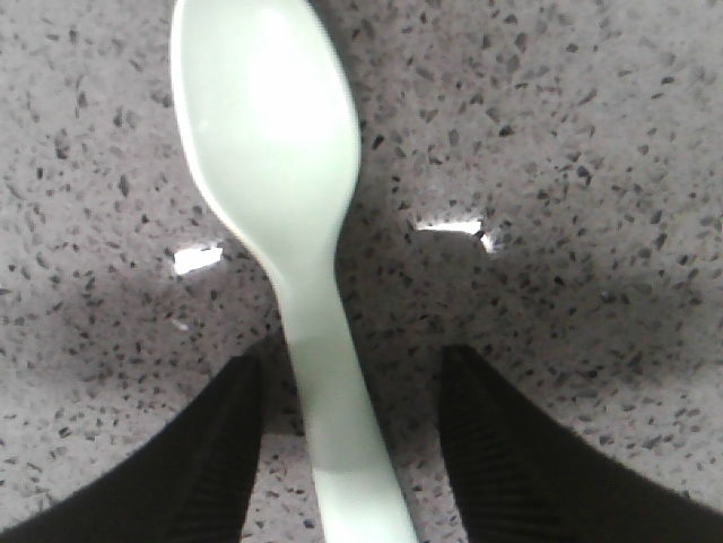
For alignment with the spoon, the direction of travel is left.
